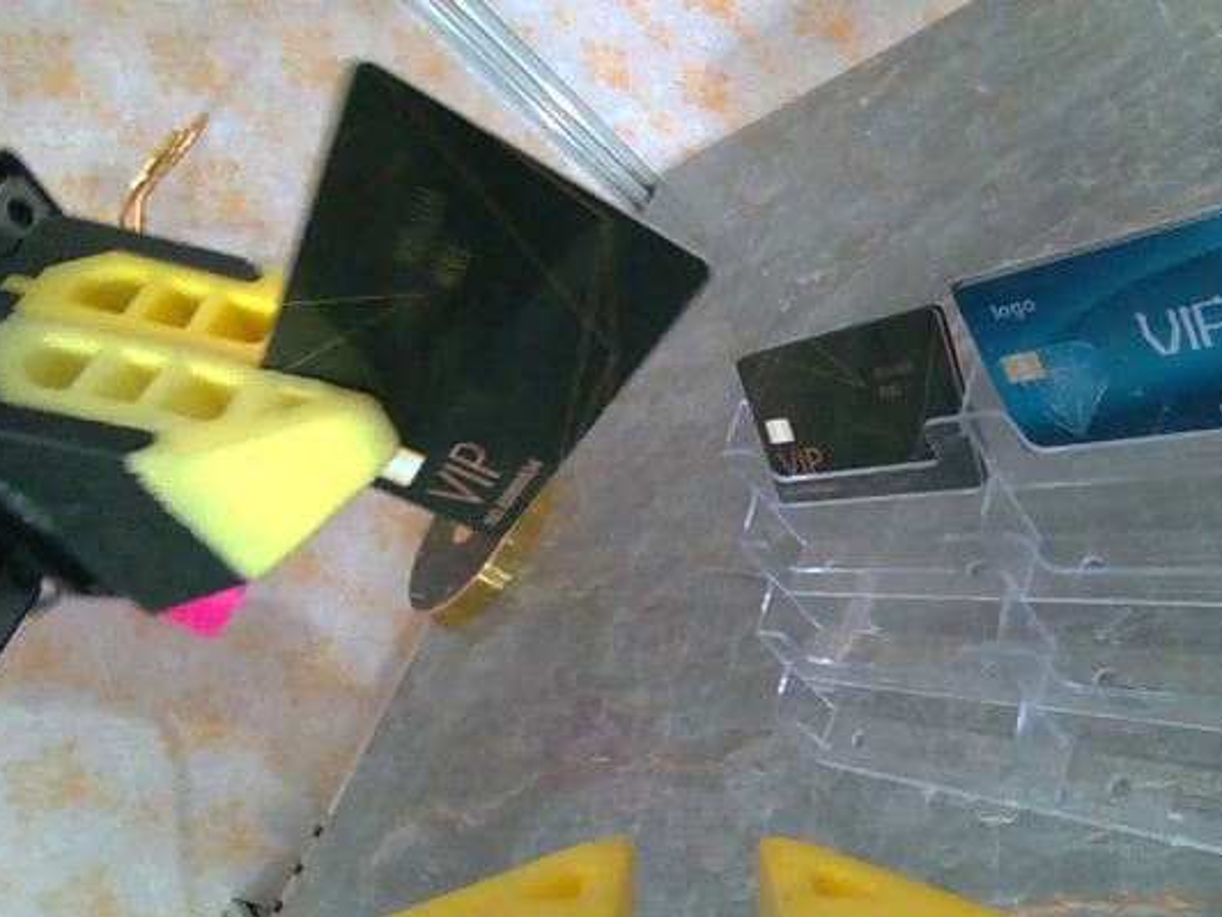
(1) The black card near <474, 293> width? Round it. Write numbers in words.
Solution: five centimetres
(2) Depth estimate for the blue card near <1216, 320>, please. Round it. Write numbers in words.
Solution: twenty centimetres
